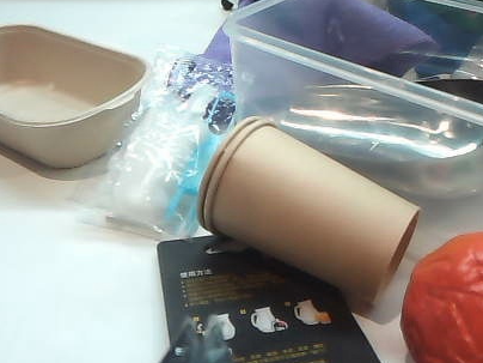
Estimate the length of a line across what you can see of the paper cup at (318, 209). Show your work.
Physical size ≈ 5.7 cm
Edge pixels: (289, 263), (343, 166)
Size in pixels = sqrt((343 - 289)^2 + (263 - 166)^2) = 111 px
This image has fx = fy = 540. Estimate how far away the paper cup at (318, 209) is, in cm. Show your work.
Distance from the camera = focal length * physical size / size in pixels = 540 * 5.7 / 111 = 27.7 cm
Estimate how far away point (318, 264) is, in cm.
26.7
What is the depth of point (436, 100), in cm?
25.7
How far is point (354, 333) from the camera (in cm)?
25.8
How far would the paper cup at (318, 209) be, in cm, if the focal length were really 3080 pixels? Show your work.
Distance from the camera = focal length * physical size / size in pixels = 3080 * 5.7 / 111 = 158.2 cm
